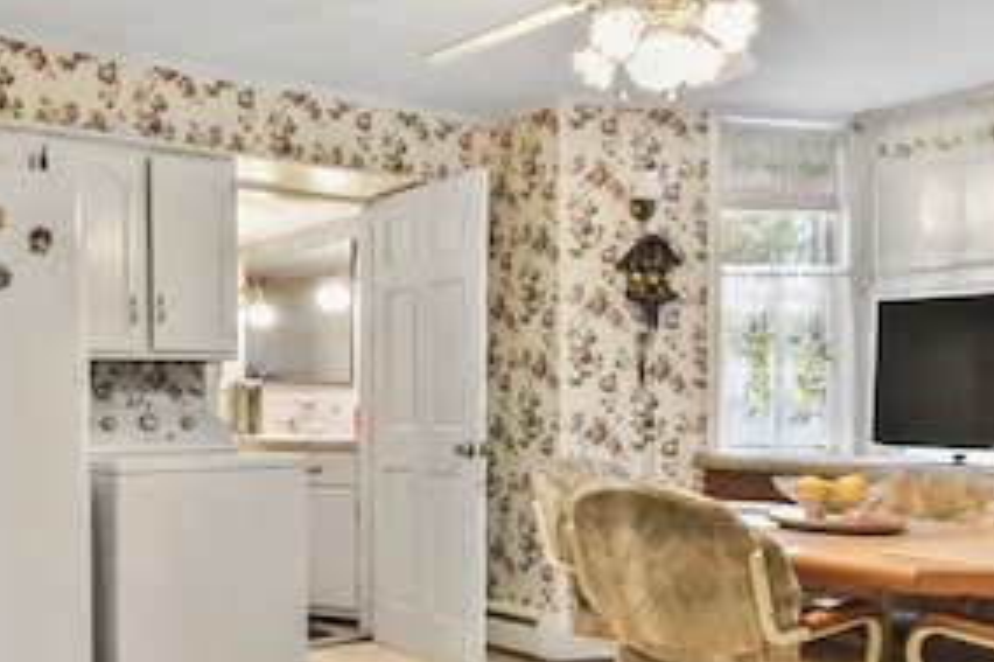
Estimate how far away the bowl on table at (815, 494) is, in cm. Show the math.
Opposite edges: (774, 487), (868, 485)
Real size: about 27.1 cm
Apparent size = sqrt((868 - 774)^2 + (487 - 485)^2) = 94 px
Focal length: about 1100 px
Depth = focal length * real size / apparent size = 1100 * 27.1 / 94 = 317.1 cm
